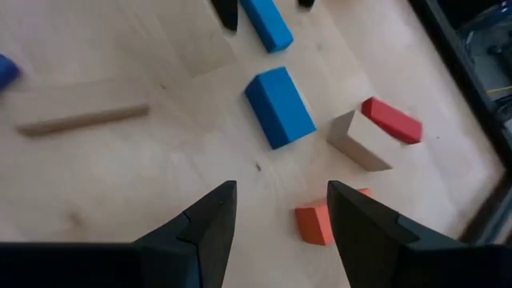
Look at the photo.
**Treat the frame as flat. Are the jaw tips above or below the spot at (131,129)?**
The jaw tips appear below the spot at (131,129) in the frame.

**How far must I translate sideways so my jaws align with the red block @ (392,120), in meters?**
Close to 0.133 meters right.

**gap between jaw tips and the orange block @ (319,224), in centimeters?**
10.5 centimeters away.

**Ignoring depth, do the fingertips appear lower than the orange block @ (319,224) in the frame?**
No.

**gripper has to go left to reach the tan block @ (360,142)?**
No

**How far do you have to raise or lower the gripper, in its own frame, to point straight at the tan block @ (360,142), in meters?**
Shift 0.024 meters down.

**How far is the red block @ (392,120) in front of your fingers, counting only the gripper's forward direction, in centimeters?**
17.3 centimeters ahead.

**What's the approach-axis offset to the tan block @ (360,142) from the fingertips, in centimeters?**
Approximately 12.5 centimeters.

